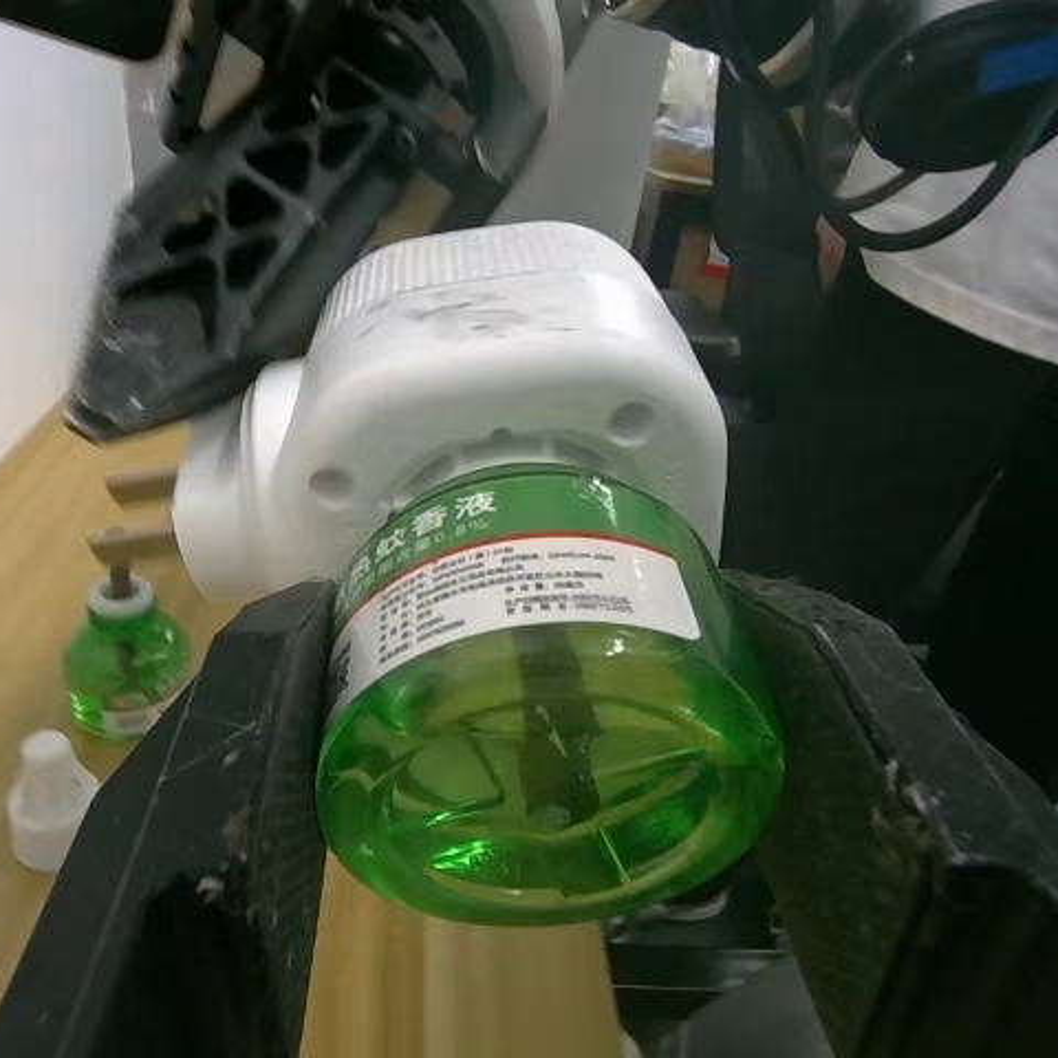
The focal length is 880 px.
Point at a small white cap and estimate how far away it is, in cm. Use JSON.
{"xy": [47, 794], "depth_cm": 25.8}
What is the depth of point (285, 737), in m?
0.07
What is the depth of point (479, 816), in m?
0.08
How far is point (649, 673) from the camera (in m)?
0.07
